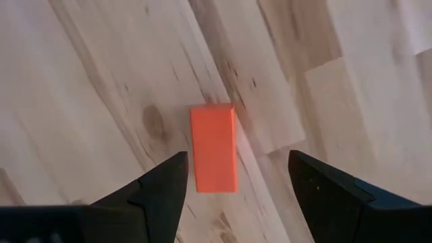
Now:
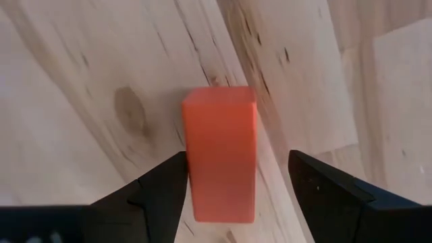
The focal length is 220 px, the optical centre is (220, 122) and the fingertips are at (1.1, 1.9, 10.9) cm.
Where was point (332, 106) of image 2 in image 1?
[286, 114]
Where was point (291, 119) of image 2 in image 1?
[260, 124]
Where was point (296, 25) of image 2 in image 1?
[258, 65]
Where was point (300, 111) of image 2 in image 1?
[266, 118]
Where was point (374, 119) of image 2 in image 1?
[314, 123]
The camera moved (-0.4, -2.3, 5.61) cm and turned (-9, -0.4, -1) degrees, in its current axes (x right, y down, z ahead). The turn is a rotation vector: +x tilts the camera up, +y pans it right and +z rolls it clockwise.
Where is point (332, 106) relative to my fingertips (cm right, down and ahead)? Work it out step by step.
Same point in image 1: (286, 114)
Lens distortion: small
With the camera's turn undone = (286, 114) rotated by (9, 0.4, 1) degrees = (289, 80)
Parallax in x = 289 − 332 = -43 px
Pixels from centre = 289 − 220 = 69 px
Depth = (focal length × move right − pixels from centre × move ahead) / parallax = (220 × (-0.4) − 69 × 5.61) / (-43) = (-88 − 387.09) / (-43) = -475.09 / (-43) = 11.0 cm
Right of the camera = (x − centre x) × depth / focal length = (332 − 220) × 11.0 / 220 = 5.6 cm
Down from the camera = (y − centre y) × depth / focal length = (106 − 122) × 11.0 / 220 = -0.8 cm
Offset = (right, down, depth) − fingertips = (5.6, -0.8, 11.0) − (1.1, 1.9, 10.9) = (4.5, -2.7, 0.1) cm
Is that point where the fingertips would close? no
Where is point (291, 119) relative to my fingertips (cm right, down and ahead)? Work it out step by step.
Same point in image 1: (260, 124)
Lens distortion: small
With the camera's turn undone = (260, 124) rotated by (9, 0.4, 1) degrees = (262, 90)
Parallax in x = 262 − 291 = -29 px
Pixels from centre = 262 − 220 = 42 px
Depth = (focal length × move right − pixels from centre × move ahead) / parallax = (220 × (-0.4) − 42 × 5.61) / (-29) = (-88 − 235.62) / (-29) = -323.62 / (-29) = 11.2 cm
Right of the camera = (x − centre x) × depth / focal length = (291 − 220) × 11.2 / 220 = 3.6 cm
Down from the camera = (y − centre y) × depth / focal length = (119 − 122) × 11.2 / 220 = -0.2 cm
Offset = (right, down, depth) − fingertips = (3.6, -0.2, 11.2) − (1.1, 1.9, 10.9) = (2.5, -2.1, 0.3) cm
Is that point where the fingertips would close? maybe
